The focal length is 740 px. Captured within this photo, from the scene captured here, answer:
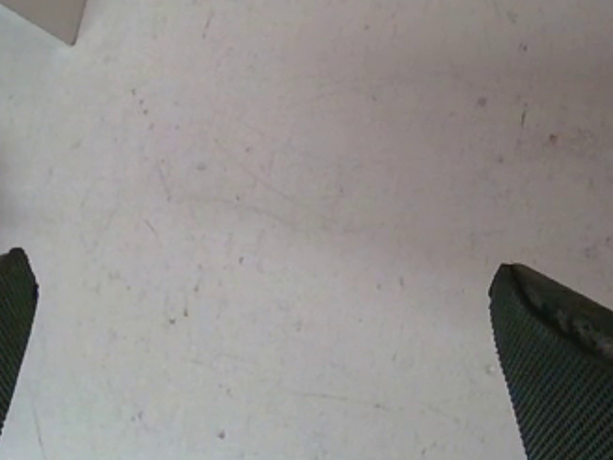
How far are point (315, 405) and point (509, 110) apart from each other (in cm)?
11.5

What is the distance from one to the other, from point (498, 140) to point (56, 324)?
181 mm

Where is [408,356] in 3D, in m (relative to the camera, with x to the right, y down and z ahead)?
(0.032, 0.040, 0.239)

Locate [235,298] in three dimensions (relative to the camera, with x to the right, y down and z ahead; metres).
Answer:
(-0.025, 0.024, 0.264)

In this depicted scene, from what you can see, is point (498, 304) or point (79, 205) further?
point (79, 205)

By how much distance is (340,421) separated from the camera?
244 millimetres

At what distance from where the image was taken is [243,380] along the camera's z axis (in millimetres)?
258

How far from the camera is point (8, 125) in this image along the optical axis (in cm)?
31.7

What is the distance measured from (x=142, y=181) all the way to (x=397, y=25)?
0.373 ft

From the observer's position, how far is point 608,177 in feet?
0.742

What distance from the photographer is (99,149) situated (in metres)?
0.296

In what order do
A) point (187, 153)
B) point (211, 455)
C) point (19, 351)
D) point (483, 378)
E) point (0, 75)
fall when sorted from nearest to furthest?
point (19, 351) < point (483, 378) < point (211, 455) < point (187, 153) < point (0, 75)

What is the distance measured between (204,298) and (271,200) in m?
0.043

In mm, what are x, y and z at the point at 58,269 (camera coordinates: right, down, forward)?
(-100, 16, 294)

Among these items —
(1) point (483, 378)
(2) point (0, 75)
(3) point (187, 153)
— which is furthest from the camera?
(2) point (0, 75)

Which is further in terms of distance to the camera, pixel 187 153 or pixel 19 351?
pixel 187 153

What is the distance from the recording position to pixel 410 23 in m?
0.257

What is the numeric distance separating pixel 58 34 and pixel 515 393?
0.794 ft

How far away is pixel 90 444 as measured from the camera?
10.86 inches

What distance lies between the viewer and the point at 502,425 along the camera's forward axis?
0.226m

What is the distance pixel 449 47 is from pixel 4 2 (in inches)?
6.57

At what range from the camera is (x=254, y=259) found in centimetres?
26.4

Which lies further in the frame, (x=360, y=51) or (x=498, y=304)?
(x=360, y=51)
